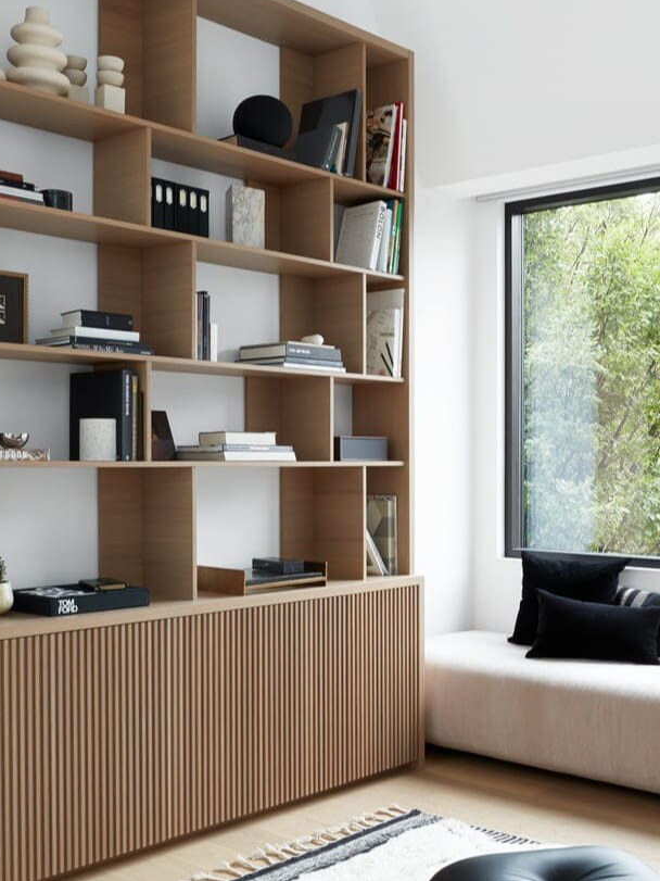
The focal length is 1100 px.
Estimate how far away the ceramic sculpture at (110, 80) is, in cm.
332.4
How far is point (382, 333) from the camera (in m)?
4.289
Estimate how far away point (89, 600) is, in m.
3.170
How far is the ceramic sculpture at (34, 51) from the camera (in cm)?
311.7
